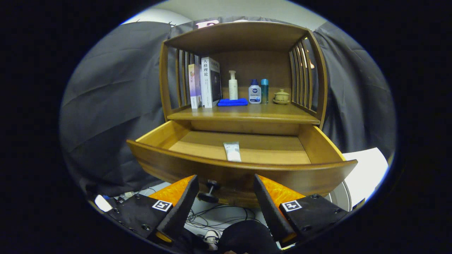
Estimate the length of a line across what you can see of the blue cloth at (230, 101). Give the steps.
True span ≈ 13.1 cm
Edge pixels: (218, 102), (247, 101)
Span in pixels = √((247 − 218)² + (102 − 101)²) = 29 px
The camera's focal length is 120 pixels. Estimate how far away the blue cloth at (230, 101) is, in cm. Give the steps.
Distance = focal length × true span / span in pixels = 120 × 13.1 / 29 = 54.2 cm
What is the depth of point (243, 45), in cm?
42.6
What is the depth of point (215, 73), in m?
0.491
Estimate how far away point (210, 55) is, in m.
0.550
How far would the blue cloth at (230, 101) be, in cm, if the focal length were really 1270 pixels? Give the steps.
Distance = focal length × true span / span in pixels = 1270 × 13.1 / 29 = 573.7 cm
